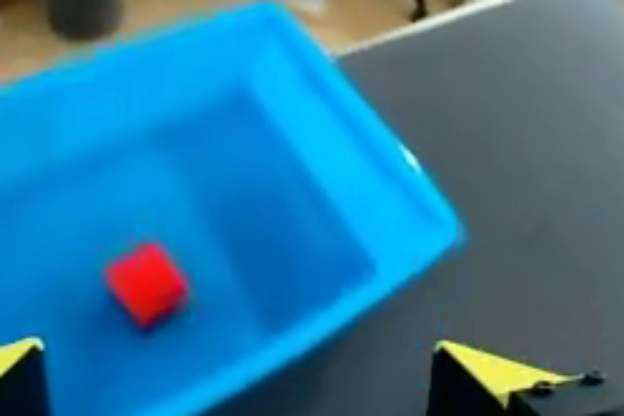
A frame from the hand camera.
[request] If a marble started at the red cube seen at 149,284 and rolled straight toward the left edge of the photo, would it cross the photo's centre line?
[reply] no
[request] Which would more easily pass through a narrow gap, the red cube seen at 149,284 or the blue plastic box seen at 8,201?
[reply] the red cube
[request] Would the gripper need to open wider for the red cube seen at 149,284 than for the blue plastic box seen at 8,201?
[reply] no
